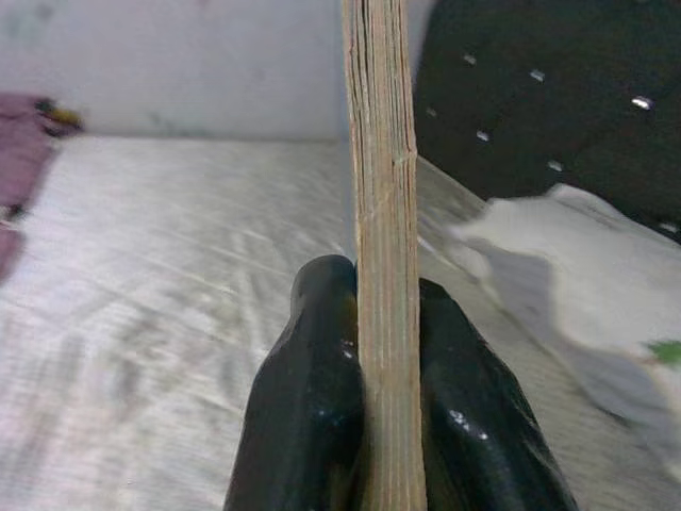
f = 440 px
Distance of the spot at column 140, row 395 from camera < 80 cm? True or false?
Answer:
True.
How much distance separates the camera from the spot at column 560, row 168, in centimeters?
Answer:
About 100.3 cm.
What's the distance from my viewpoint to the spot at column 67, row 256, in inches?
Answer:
About 29.8 in.
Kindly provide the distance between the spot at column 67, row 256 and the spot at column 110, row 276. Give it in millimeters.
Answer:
About 102 mm.
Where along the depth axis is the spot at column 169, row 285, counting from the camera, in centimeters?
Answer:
About 72.5 cm.
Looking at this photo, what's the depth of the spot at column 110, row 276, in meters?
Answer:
About 0.726 m.
